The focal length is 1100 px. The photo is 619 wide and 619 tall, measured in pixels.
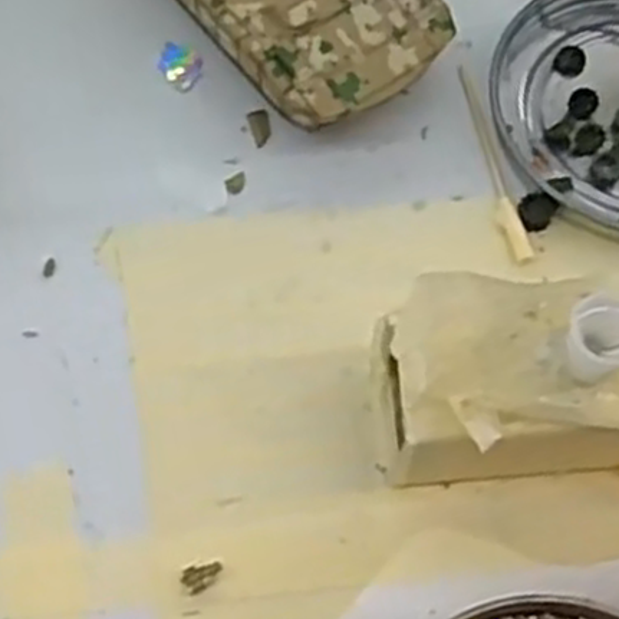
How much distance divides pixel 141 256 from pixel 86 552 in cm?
7.1

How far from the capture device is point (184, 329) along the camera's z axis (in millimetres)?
262

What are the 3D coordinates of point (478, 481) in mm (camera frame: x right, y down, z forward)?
(38, 38, 248)

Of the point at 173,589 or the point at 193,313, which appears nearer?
the point at 173,589

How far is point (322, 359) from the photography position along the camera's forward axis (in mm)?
260

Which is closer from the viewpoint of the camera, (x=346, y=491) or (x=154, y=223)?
(x=346, y=491)

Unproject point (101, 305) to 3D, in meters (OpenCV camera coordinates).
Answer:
(-0.050, -0.001, 0.264)

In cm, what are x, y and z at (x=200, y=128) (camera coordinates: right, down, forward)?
(-2.8, -4.7, 28.5)

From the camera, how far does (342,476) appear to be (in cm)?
25.0

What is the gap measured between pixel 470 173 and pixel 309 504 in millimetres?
94

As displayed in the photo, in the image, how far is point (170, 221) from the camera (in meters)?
0.273

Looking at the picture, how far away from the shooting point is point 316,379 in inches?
10.17

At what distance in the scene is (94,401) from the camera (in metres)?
0.255

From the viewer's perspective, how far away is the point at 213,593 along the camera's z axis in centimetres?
23.8

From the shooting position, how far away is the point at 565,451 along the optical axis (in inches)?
9.82

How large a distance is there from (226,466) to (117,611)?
0.126 ft

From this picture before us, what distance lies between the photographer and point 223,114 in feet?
0.942

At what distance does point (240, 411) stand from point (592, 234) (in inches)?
3.81

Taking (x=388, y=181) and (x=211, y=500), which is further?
(x=388, y=181)

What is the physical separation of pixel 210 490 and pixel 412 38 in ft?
0.395

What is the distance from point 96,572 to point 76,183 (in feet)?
0.318
